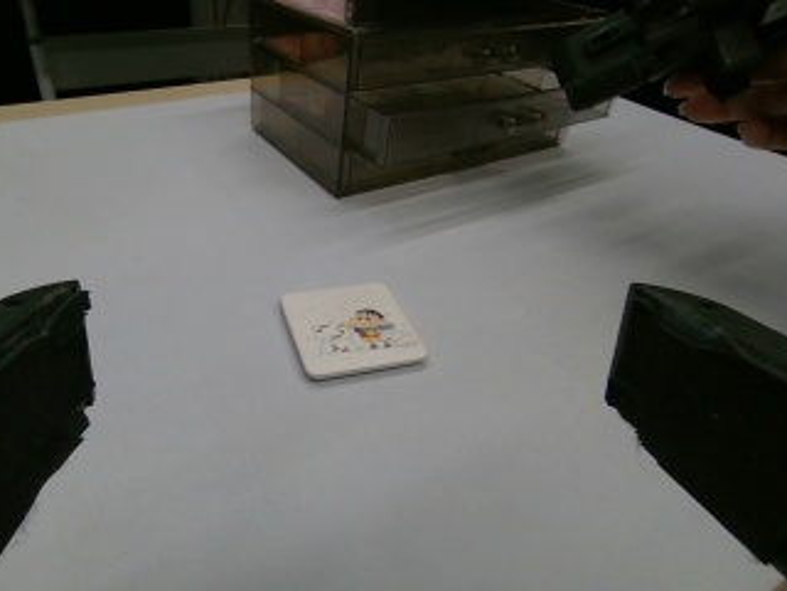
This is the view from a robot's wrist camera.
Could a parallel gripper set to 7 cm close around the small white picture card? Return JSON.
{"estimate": true}

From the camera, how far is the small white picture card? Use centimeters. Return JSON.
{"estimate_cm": 25.2}

